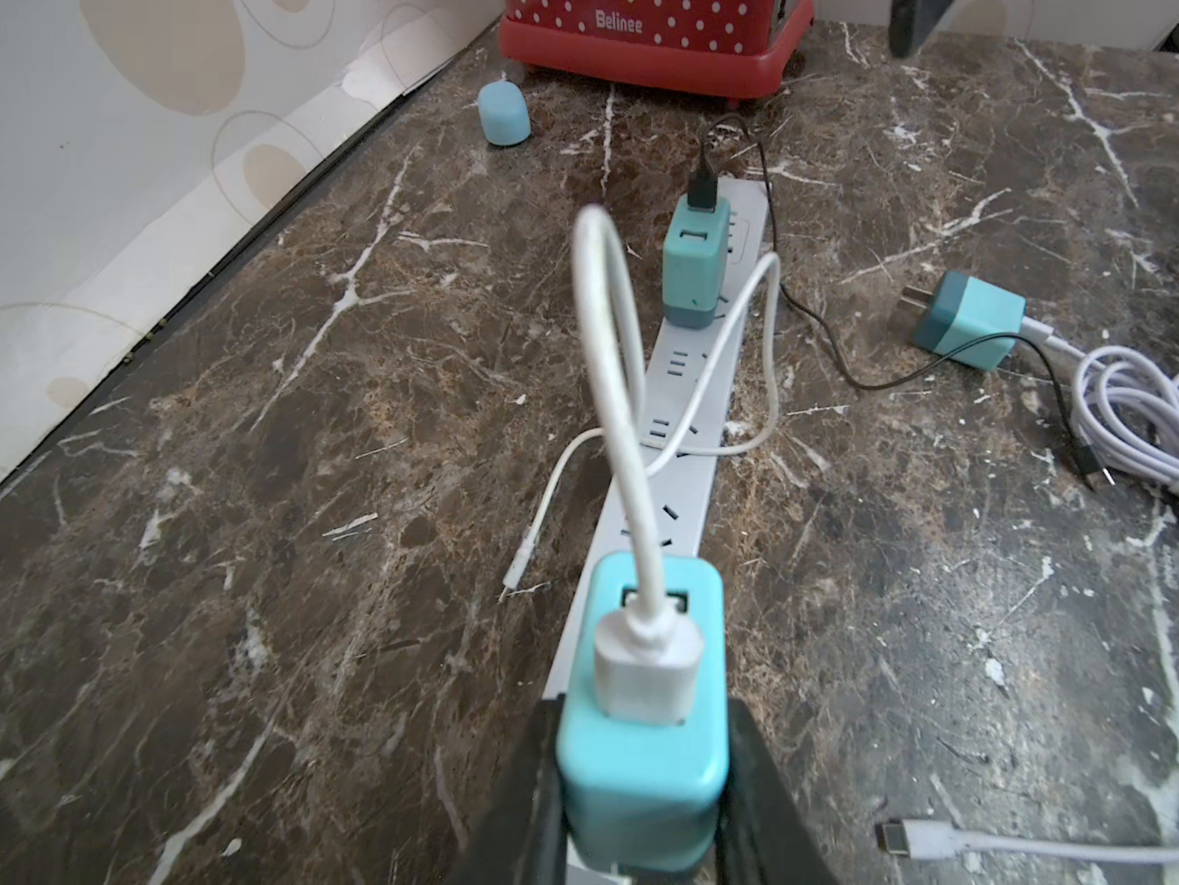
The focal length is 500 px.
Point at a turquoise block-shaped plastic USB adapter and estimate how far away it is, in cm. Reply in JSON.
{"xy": [695, 247], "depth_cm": 22.5}
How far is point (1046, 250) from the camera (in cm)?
33.6
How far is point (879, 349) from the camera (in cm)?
29.4
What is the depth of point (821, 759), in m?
0.189
